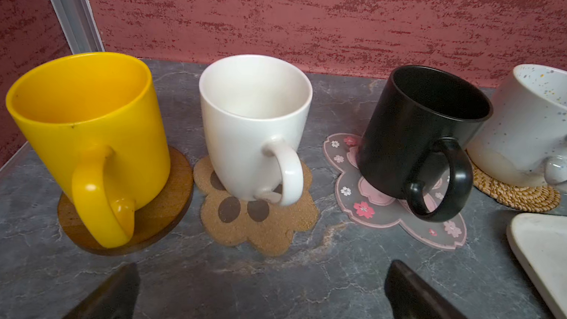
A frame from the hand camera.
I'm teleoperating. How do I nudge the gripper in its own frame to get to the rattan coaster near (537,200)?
right 0.289 meters, down 0.088 meters, forward 0.138 meters
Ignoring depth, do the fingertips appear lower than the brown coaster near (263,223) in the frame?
yep
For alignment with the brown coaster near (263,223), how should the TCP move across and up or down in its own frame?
right 0.003 meters, down 0.076 meters
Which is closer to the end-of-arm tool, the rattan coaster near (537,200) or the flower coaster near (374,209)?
the flower coaster
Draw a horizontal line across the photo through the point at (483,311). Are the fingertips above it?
yep
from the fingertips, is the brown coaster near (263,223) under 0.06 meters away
nope
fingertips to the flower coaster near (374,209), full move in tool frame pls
right 0.110 meters, down 0.081 meters, forward 0.121 meters
